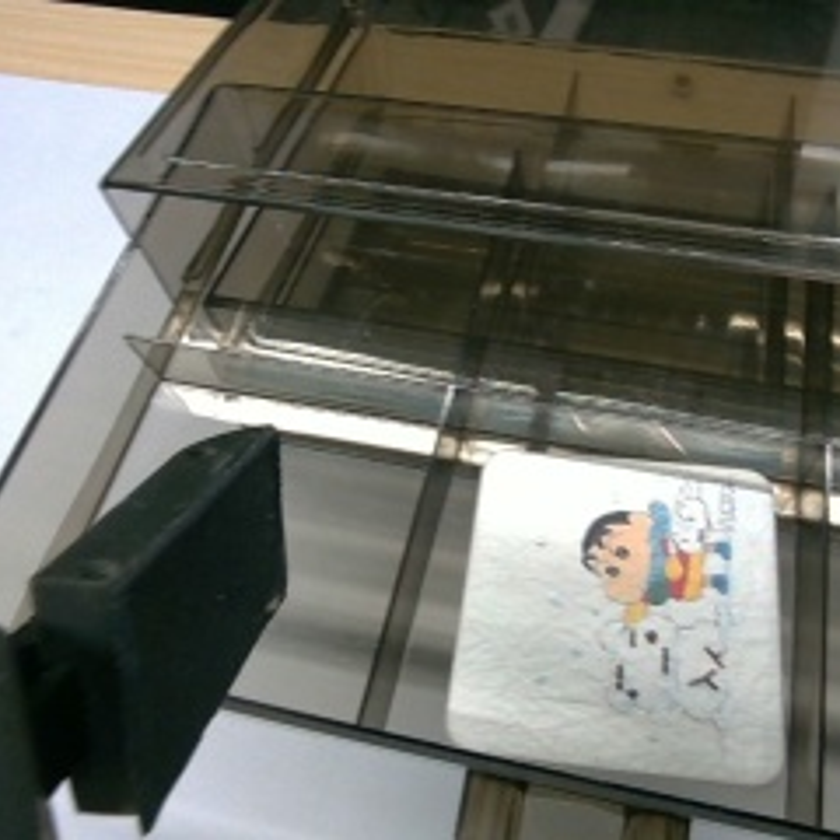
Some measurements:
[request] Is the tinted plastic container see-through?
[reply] Yes, the tinted plastic container is see-through.
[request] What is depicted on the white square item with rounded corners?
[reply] A cartoon child and a snowman-like figure
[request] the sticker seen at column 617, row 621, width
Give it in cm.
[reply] The sticker seen at column 617, row 621: about 5.7 centimeters.
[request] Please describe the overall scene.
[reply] A smoky, transparent plastic organizer with several compartments rests on a light-colored surface. A white illustrated square with rounded corners lies at the lower right, and a dark gripper part extends into view from the lower left. A strip of light wood is visible in the upper left.
